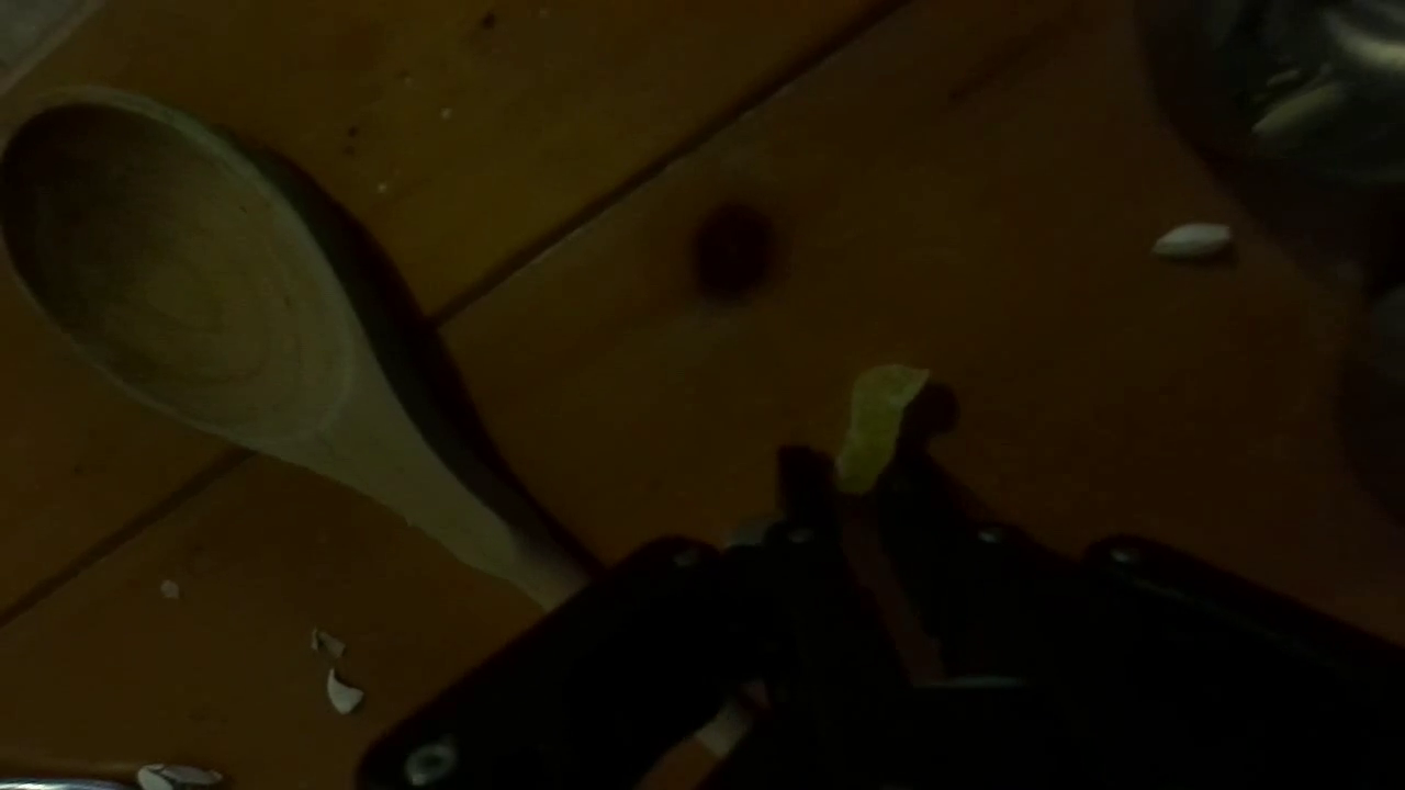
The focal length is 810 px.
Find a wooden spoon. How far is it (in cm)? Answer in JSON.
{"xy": [287, 368], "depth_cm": 16.2}
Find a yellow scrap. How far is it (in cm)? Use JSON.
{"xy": [877, 425], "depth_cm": 16.2}
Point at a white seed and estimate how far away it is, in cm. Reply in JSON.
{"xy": [1192, 241], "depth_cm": 14.8}
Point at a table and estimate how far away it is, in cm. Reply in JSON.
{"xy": [616, 340], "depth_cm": 16.4}
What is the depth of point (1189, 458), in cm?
16.3
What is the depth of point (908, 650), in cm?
18.1
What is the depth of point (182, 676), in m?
0.20
